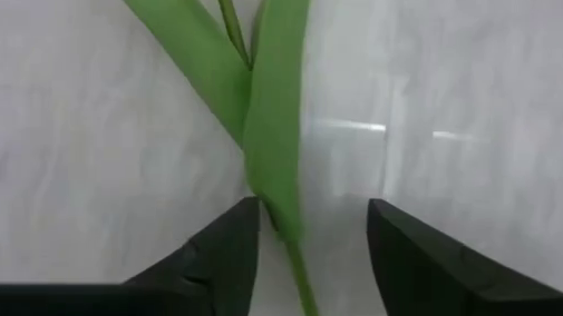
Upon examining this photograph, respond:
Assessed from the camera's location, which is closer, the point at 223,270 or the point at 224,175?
the point at 223,270

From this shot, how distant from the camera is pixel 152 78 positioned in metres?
0.115

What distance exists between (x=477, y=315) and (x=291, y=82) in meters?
0.076

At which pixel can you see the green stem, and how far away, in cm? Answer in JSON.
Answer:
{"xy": [303, 287], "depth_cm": 11.0}

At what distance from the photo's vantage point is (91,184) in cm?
11.2

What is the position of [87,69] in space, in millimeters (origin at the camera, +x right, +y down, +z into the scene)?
(-63, -29, 115)

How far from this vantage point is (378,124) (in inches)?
4.47

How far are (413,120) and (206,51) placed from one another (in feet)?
0.222

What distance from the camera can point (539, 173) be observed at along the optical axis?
0.369 feet

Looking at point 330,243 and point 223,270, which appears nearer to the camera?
point 223,270

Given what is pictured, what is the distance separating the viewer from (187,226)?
11.2 cm

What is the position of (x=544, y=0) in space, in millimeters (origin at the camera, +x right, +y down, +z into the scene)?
(87, -52, 116)

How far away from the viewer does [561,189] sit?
11.2 centimetres

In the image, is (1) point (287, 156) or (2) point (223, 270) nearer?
(2) point (223, 270)

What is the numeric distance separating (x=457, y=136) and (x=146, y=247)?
0.338 feet

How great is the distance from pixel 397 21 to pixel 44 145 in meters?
0.120

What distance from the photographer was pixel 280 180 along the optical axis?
0.340ft

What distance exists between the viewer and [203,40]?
10.8 cm
